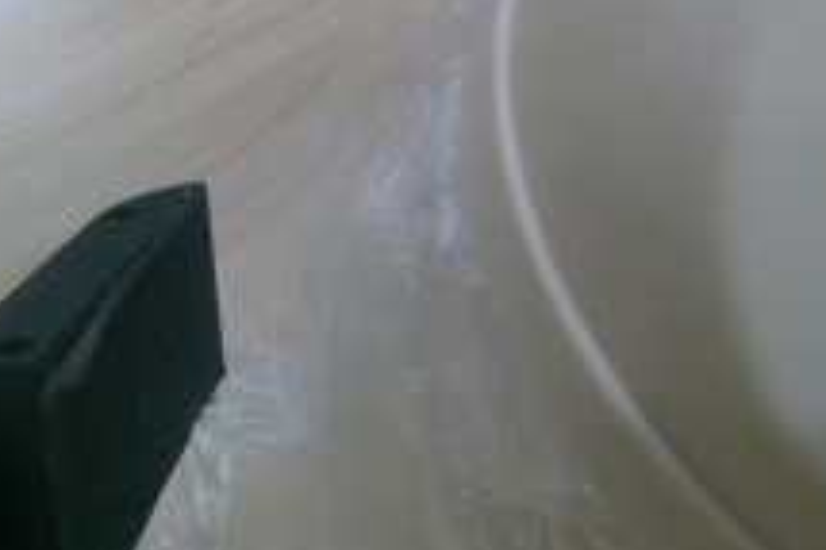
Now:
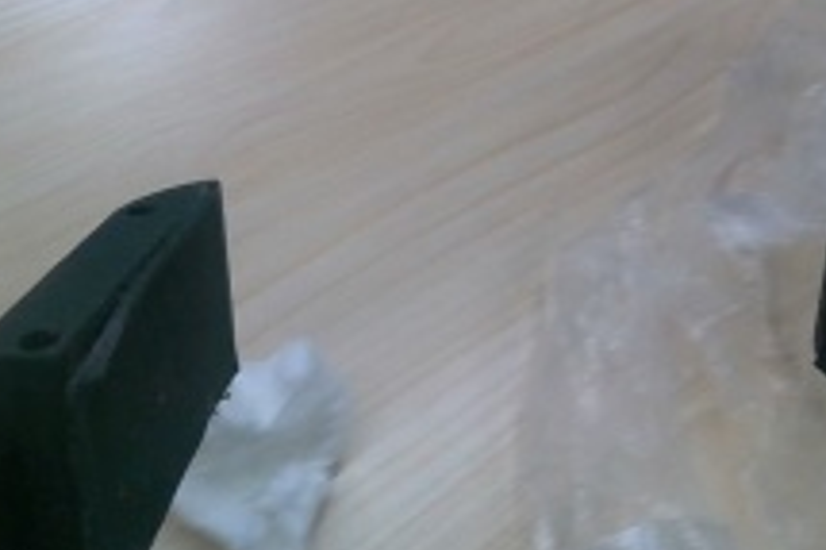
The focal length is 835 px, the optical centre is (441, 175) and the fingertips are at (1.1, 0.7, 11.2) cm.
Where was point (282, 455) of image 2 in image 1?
out of view
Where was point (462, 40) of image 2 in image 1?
[3, 108]
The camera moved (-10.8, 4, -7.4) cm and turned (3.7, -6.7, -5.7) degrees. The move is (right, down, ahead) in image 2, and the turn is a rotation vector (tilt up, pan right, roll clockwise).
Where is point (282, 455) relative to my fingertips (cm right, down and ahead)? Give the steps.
In image 1: out of view, so can't triangulate
Depth by eye ≈ 19.0 cm
Right of the camera = (x - centre x) × depth / focal length = (282 - 441) × 19.0 / 835 = -3.6 cm
Down from the camera = (y - centre y) × depth / focal length = (455 - 175) × 19.0 / 835 = 6.4 cm
From the fingertips = (right, down, depth) - fingertips = (-3.6, 6.4, 19.0) - (1.1, 0.7, 11.2) = (-4.7, 5.7, 7.8) cm
Between the fingers? no
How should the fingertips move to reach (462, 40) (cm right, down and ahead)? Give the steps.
In image 1: (3, 108)
Lens distortion: small
Without the rotation = (3, 108) rotated by (-3.7, 6.7, 5.7) degrees = (128, 128)
Disparity in x = 128 - 462 = -334 px
Pixels from centre = 128 - 441 = -313 px
Depth = (focal length × move right - pixels from centre × move ahead) / disparity = (835 × (-10.8) - (-313) × (-7.4)) / (-334) = (-9018 - 2316.2) / (-334) = -11334.2 / (-334) = 33.9 cm
Right of the camera = (x - centre x) × depth / focal length = (462 - 441) × 33.9 / 835 = 0.9 cm
Down from the camera = (y - centre y) × depth / focal length = (40 - 175) × 33.9 / 835 = -5.5 cm
From the fingertips = (right, down, depth) - fingertips = (0.9, -5.5, 33.9) - (1.1, 0.7, 11.2) = (-0.2, -6.2, 22.7) cm
Between the fingers? no
